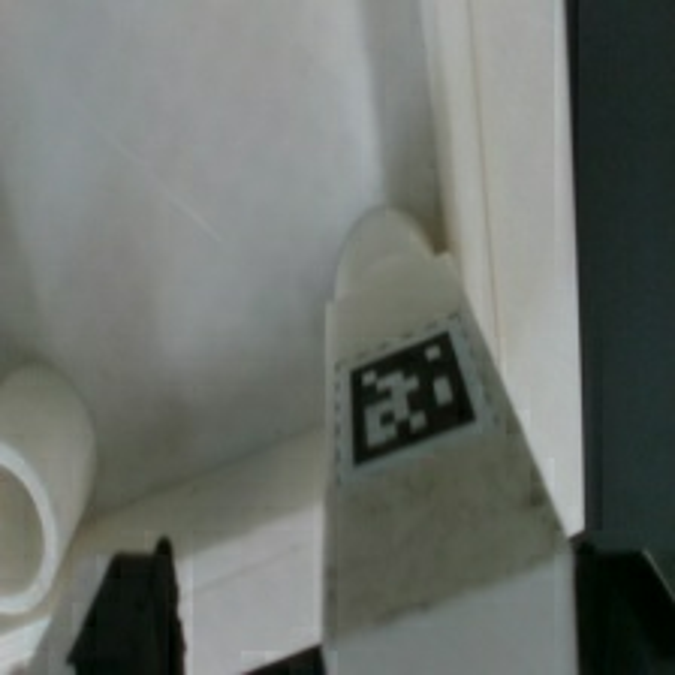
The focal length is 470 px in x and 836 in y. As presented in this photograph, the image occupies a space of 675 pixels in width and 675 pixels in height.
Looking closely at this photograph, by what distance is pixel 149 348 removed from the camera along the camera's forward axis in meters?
0.151

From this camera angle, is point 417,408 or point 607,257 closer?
point 417,408

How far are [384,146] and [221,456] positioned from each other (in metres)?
0.078

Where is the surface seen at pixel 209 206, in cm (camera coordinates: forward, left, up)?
(14.1, 3.9, 2.1)

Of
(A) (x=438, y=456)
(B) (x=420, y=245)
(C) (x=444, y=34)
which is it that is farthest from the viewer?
(B) (x=420, y=245)

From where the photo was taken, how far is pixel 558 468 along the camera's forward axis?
0.133m

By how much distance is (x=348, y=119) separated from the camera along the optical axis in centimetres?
13.6

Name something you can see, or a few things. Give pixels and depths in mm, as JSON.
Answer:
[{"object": "leg", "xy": [408, 423], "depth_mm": 83}, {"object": "slab", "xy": [182, 212], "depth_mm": 142}]

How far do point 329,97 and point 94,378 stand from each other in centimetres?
9.0

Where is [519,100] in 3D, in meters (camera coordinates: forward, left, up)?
(0.111, -0.041, 0.030)

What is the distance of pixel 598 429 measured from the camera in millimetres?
163

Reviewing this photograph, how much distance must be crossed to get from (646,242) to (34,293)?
0.622 feet

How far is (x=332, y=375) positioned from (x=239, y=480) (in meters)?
0.064

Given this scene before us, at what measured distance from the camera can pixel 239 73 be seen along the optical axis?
0.437 ft

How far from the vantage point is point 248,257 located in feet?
0.476

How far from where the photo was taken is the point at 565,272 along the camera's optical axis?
12.1 centimetres

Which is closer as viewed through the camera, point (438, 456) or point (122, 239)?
point (438, 456)

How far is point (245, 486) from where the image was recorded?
149 millimetres
